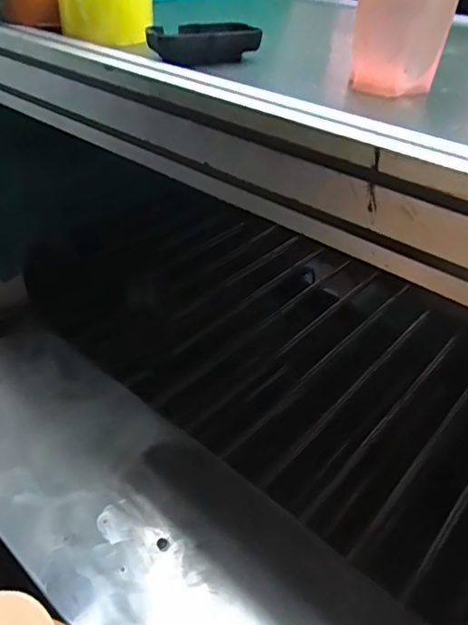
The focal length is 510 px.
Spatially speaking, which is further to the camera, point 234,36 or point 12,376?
point 12,376

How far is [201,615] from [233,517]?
0.346 feet

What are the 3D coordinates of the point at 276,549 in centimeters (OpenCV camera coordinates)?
(4.4, 24.2, 51.6)

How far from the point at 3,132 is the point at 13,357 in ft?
1.003

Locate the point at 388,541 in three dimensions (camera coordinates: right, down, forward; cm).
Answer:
(22.6, 33.7, 75.1)

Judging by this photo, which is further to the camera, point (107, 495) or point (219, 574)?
point (107, 495)

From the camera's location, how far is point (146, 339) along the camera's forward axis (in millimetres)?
886

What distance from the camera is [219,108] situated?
1.270 ft

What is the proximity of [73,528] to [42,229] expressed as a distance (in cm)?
37.5

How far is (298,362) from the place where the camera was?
1.012 meters

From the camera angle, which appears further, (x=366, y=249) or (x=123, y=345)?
(x=123, y=345)

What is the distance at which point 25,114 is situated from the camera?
1.856 feet

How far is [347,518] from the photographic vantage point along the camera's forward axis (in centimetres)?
77.2

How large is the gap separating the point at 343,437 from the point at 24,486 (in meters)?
0.542

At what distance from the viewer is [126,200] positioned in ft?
2.139

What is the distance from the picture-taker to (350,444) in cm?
88.4

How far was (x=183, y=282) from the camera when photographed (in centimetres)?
83.1

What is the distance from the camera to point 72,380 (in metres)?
0.695

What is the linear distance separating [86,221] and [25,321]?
217 mm

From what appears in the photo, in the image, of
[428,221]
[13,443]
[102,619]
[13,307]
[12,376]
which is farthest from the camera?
[13,307]

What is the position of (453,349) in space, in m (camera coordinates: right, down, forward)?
(0.365, 0.063, 0.858)

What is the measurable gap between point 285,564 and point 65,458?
0.274m

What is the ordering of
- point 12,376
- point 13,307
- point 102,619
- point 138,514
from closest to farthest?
point 102,619, point 138,514, point 12,376, point 13,307
